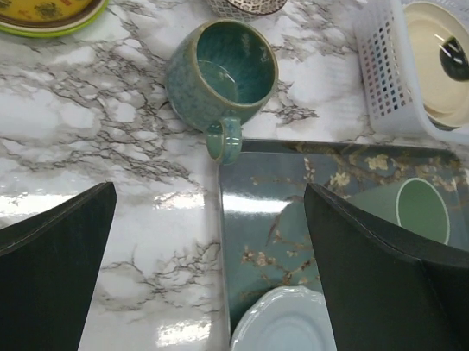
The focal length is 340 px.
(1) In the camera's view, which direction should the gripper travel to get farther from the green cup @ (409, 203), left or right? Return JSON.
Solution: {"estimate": "left"}
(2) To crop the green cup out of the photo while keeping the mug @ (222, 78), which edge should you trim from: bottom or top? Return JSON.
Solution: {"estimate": "bottom"}
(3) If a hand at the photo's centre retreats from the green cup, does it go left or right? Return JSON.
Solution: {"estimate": "left"}
